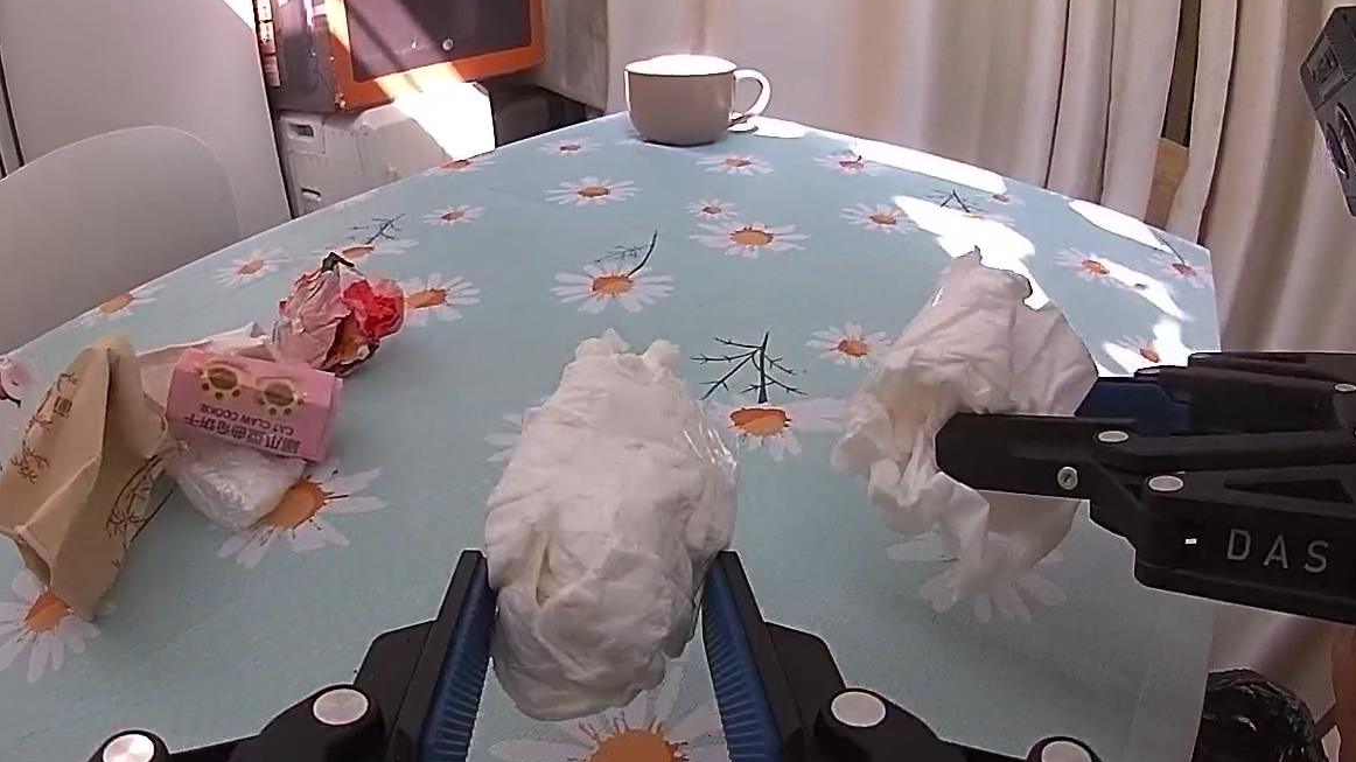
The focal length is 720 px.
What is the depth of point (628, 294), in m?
0.367
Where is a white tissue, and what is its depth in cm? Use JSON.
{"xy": [612, 501], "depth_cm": 11.0}
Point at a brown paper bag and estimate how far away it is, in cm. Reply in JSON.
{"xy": [74, 490], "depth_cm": 17.5}
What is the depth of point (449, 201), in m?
0.511
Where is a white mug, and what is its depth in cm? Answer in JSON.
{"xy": [677, 95], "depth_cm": 57.3}
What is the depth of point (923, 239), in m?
0.421
